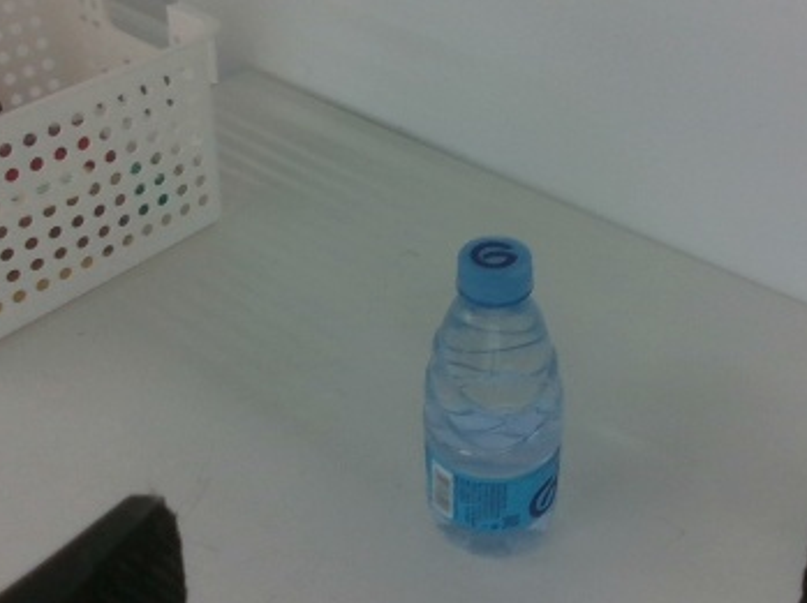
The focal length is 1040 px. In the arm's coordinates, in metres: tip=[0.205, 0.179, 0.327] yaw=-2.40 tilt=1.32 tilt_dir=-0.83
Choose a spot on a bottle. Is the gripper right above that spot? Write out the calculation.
Bottle: at (500, 400)
Going straight down, the gripper lands: below the picture
Gap right in the picture ≈ 0.016 m
Gap up in the picture ≈ 0.266 m
Picture right, in the arm's axes = (cos(yaw), sin(yaw)) = (cos(-2.40), sin(-2.40)) = (-0.737, -0.675)
Picture up, in the arm's axes = (-sin(yaw), cos(yaw)) = (0.675, -0.737)
Move = gap right × picture right + gap up × picture up = 0.016 × (-0.737, -0.675) + 0.266 × (0.675, -0.737) = (0.168, -0.207) m
Target = tip + move = (0.205, 0.179) + (0.168, -0.207) = (0.373, -0.028) m
Length of the move = √(0.168² + (-0.207)²) = 0.267 m
Lined up (within 0.02 m)? 0.267 ≥ 0.02, so no
